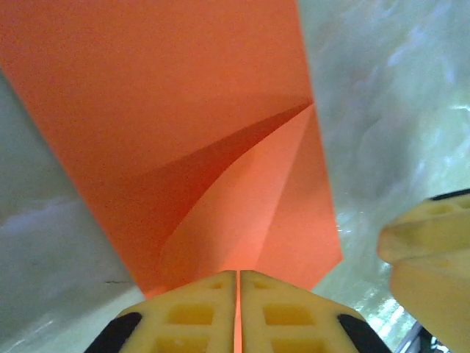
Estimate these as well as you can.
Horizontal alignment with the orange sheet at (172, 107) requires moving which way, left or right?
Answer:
left
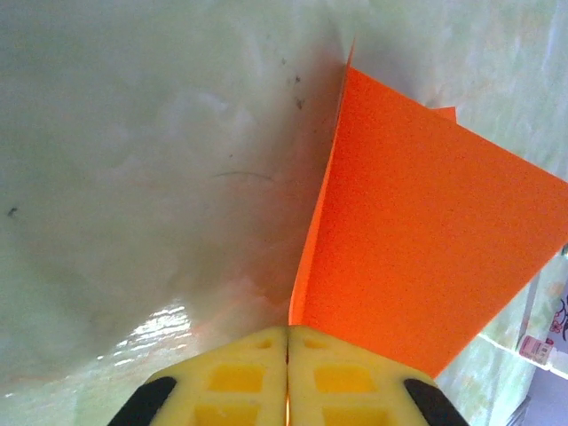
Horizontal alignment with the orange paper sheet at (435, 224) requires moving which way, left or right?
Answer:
right
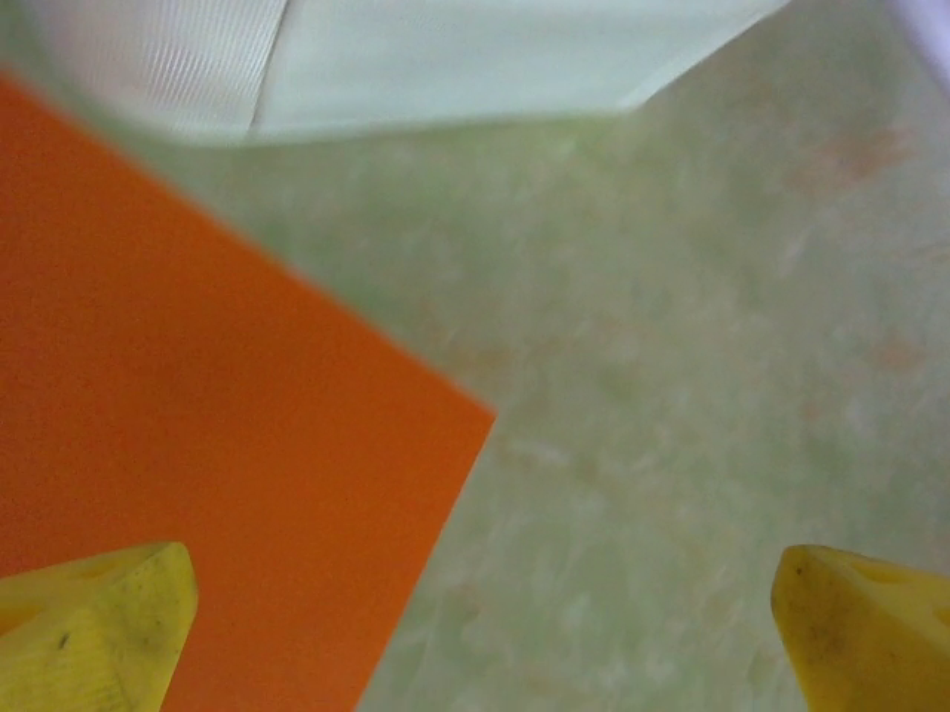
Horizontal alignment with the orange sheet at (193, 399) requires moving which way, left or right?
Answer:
left
